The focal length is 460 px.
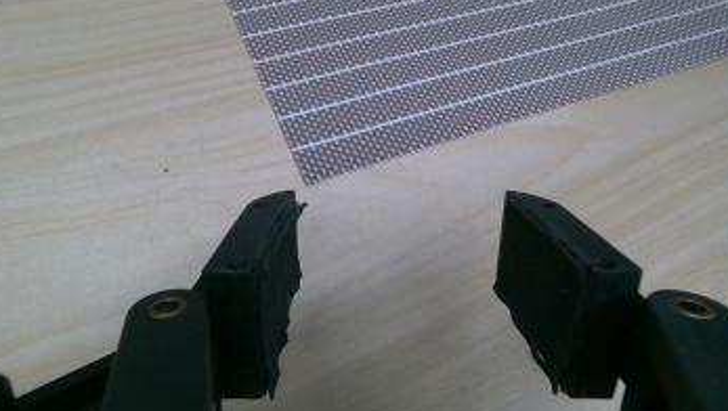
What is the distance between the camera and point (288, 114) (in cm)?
14.5

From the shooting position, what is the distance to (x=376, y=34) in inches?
6.49

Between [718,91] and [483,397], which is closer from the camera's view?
[483,397]

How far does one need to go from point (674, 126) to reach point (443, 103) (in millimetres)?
82

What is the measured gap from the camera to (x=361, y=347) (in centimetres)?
11.4

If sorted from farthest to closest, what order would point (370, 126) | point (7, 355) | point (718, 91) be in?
point (718, 91) > point (370, 126) > point (7, 355)

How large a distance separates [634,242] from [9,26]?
8.39 inches

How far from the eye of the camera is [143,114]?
14.0cm

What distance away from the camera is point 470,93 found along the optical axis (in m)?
0.156

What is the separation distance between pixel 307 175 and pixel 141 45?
76 millimetres

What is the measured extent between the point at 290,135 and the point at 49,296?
0.252ft

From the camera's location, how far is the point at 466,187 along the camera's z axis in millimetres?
138

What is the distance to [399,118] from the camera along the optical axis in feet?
0.485

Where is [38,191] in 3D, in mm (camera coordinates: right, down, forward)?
(-90, -4, 125)

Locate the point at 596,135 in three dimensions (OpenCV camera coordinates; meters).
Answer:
(0.078, -0.024, 0.153)

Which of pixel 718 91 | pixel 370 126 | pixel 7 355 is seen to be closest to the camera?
pixel 7 355

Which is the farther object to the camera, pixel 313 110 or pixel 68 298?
pixel 313 110

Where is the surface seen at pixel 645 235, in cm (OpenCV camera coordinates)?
(8.5, 0.9, 13.6)

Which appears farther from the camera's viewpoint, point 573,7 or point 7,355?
point 573,7

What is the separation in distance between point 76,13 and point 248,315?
145 millimetres

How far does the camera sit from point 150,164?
132 millimetres

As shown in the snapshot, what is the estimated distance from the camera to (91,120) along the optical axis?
0.137 m

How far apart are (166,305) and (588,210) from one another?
12.1 centimetres
